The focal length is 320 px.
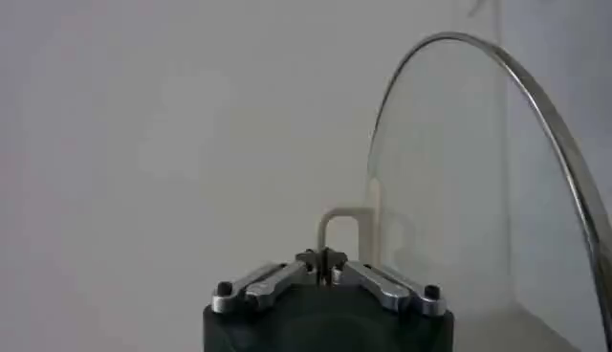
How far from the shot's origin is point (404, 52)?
50.7 centimetres

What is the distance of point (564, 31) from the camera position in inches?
15.47

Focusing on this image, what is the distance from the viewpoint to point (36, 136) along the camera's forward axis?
0.549 metres

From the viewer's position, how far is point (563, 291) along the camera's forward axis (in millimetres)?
425

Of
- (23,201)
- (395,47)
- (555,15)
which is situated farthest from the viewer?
(23,201)

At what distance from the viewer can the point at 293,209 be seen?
54.4 centimetres

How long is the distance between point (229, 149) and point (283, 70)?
15.9cm

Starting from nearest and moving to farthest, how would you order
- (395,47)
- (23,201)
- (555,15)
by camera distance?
(555,15)
(395,47)
(23,201)

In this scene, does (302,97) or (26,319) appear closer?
(302,97)

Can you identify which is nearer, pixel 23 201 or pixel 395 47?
pixel 395 47

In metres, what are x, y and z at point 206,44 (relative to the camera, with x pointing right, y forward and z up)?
(-0.162, 0.519, 0.218)

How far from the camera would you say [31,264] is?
57.5cm

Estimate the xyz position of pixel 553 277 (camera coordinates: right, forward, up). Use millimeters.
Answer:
(350, 440, -142)

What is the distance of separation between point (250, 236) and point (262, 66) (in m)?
0.289

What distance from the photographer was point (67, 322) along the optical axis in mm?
583

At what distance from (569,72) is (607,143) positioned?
102 millimetres

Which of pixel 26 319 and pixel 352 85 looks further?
pixel 26 319

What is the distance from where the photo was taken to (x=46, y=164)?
1.815ft

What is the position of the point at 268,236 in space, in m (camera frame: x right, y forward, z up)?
(-0.062, 0.550, -0.105)

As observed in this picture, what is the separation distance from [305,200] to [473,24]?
0.392m

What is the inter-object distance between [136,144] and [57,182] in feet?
0.529

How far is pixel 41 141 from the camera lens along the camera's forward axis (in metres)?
0.549

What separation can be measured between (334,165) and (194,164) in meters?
0.239
